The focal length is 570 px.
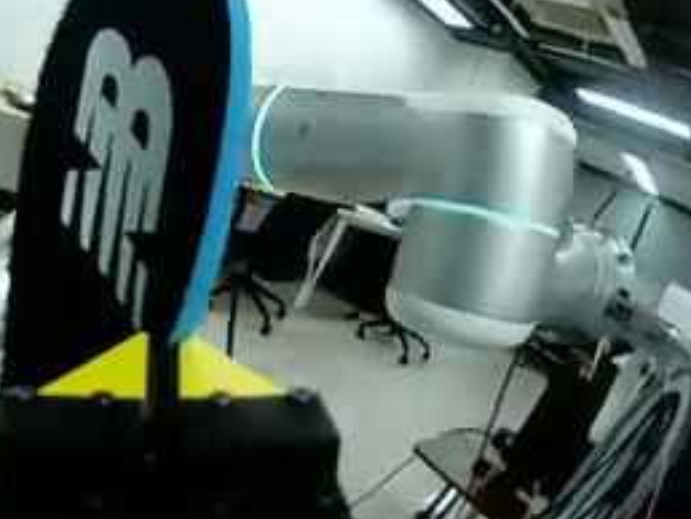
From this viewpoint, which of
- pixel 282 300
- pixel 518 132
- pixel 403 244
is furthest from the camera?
pixel 282 300

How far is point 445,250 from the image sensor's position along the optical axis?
0.39 metres

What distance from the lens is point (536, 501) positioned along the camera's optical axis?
1.10 metres

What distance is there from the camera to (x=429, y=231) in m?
0.40

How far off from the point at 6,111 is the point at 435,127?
2.36 meters

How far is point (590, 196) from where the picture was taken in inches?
272.28

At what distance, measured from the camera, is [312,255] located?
3927mm

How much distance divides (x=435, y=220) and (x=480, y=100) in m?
0.09

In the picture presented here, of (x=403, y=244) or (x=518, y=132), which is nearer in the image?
(x=518, y=132)

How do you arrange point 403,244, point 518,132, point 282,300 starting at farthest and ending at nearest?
point 282,300
point 403,244
point 518,132

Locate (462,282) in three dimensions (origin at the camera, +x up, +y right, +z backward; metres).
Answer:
(-0.018, 0.081, -0.383)

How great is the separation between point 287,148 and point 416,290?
0.17 metres

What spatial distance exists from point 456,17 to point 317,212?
230.1 centimetres

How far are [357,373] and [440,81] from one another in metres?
2.89

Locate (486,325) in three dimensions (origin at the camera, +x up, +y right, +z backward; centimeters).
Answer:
(-4.8, 10.0, -38.5)

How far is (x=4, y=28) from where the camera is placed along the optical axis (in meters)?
2.31

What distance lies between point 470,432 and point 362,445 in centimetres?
141.2

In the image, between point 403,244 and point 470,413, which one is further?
point 470,413

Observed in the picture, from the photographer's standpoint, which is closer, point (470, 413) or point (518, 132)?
point (518, 132)

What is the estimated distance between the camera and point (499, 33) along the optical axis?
453.4 centimetres

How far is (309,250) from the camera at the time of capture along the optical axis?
365.2 cm

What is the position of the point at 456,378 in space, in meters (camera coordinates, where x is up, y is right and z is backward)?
(-0.910, 0.878, -4.194)

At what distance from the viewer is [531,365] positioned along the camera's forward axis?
528.6 centimetres
